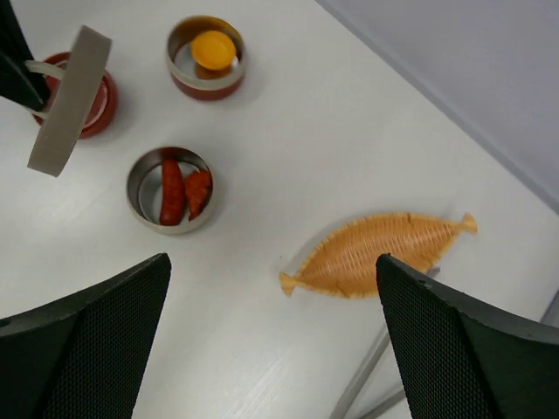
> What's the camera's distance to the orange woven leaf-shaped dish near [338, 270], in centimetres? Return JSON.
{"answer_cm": 48.2}
